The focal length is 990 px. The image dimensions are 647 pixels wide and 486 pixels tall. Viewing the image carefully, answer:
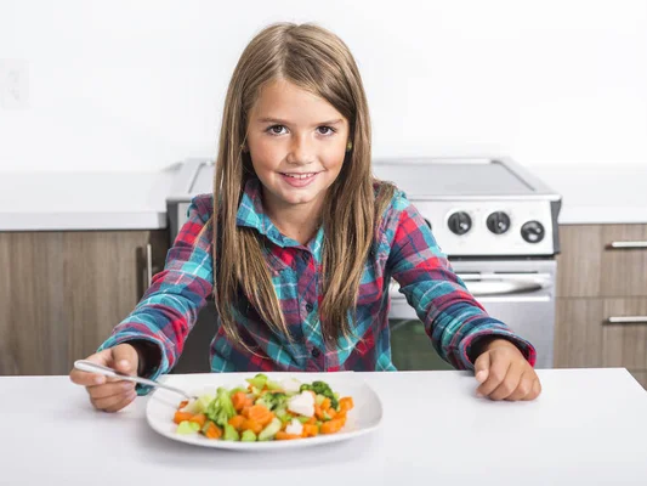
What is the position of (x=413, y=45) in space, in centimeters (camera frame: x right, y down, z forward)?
(24, -53, 267)

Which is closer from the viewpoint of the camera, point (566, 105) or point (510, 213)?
point (510, 213)

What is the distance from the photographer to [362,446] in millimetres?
1026

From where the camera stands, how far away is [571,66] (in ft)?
8.86

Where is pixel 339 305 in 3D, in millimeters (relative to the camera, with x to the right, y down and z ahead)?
(24, 96, 1516)

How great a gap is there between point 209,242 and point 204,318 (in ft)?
2.50

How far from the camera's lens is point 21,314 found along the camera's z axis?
7.43 ft

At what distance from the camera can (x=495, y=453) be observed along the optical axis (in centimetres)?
100

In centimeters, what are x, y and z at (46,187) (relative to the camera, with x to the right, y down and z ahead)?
(-70, -14, 249)

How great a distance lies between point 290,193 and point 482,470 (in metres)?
0.59

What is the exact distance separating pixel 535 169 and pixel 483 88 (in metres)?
0.27

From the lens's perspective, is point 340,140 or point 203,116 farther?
point 203,116

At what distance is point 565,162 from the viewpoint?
2764 millimetres

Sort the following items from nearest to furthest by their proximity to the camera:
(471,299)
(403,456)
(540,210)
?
(403,456) → (471,299) → (540,210)

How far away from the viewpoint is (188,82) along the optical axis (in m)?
2.67

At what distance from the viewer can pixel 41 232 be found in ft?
7.25

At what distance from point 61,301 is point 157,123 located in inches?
25.5

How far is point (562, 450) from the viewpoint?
1.01m

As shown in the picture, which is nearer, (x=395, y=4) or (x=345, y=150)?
(x=345, y=150)

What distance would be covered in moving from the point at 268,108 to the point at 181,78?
131 centimetres

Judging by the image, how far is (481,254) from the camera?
2.23 meters

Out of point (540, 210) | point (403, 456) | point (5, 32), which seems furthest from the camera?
point (5, 32)

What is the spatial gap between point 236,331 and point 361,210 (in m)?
0.27
